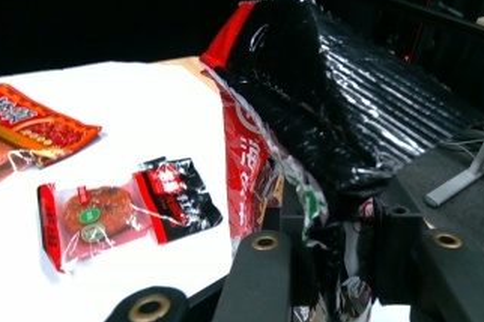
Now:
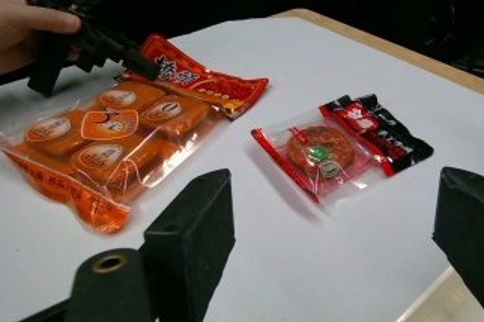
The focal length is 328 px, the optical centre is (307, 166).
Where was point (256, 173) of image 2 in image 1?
[28, 229]
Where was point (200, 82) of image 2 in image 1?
[33, 121]
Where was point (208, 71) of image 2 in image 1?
[49, 111]
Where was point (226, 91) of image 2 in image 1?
[53, 135]
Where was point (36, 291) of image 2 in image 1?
out of view
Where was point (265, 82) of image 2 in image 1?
[98, 129]
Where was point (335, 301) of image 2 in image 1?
out of view
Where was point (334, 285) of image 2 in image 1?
out of view
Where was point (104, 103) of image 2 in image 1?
out of view
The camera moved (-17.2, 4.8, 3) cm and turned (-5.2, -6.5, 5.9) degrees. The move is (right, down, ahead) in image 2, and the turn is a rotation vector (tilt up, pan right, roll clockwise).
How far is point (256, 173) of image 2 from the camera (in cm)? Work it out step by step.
Match in image 1: (28, 229)
Lens distortion: small
Without the rotation = (28, 229) rotated by (5.2, 6.5, -5.9) degrees = (96, 218)
Shift in x = 96 − 256 = -160 px
Pixels from centre = 96 − 307 = -211 px
Depth = (focal length × move right − pixels from centre × move ahead) ÷ shift = (328 × (-17.2) − (-211) × 3) ÷ (-160) = (-5641.6 − (-633)) ÷ (-160) = -5008.6 ÷ (-160) = 31.3 cm
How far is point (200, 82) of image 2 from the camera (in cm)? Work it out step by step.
Match in image 1: (33, 121)
Lens distortion: small
Without the rotation = (33, 121) rotated by (5.2, 6.5, -5.9) degrees = (84, 120)
Shift in x = 84 − 200 = -116 px
Pixels from centre = 84 − 307 = -223 px
Depth = (focal length × move right − pixels from centre × move ahead) ÷ shift = (328 × (-17.2) − (-223) × 3) ÷ (-116) = (-5641.6 − (-669)) ÷ (-116) = -4972.6 ÷ (-116) = 42.9 cm
